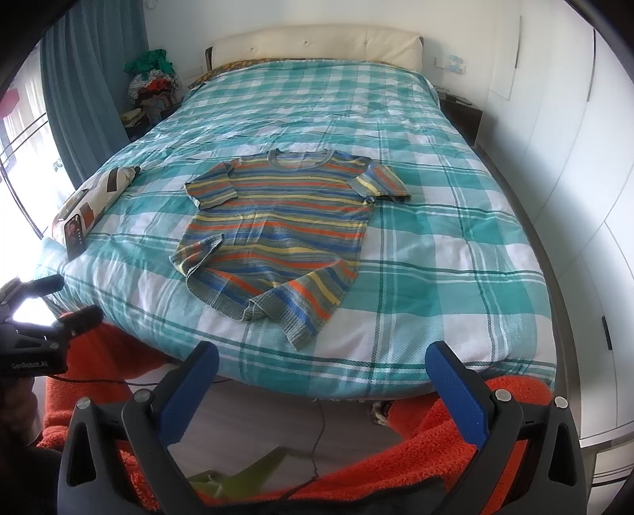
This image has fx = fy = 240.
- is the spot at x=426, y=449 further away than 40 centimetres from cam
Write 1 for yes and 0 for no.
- 0
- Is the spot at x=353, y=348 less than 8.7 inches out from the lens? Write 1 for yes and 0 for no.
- 0
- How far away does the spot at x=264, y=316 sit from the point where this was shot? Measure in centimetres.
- 33 centimetres.
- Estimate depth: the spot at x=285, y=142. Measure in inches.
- 26 inches.
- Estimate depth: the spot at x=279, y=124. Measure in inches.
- 31 inches.
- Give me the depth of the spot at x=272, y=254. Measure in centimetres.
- 39 centimetres.
